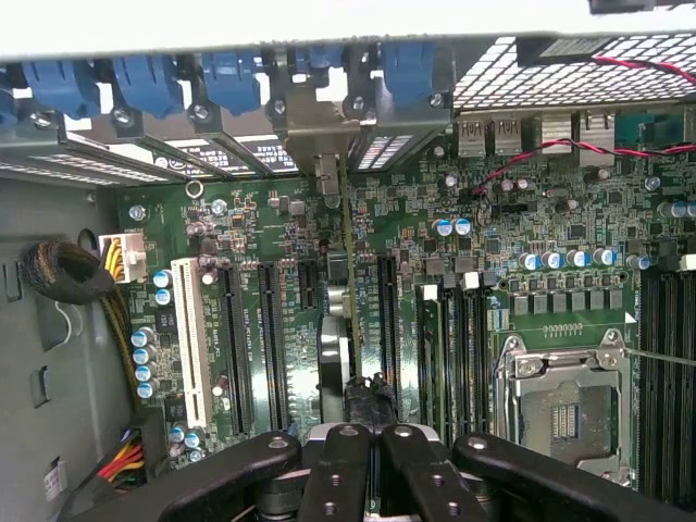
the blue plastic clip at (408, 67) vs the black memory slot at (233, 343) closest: the blue plastic clip
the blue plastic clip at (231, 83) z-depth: 9.8 cm
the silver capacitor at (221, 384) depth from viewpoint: 22.4 cm
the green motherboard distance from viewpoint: 22.9 cm
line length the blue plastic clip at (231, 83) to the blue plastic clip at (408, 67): 4.1 cm
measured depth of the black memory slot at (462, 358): 23.0 cm
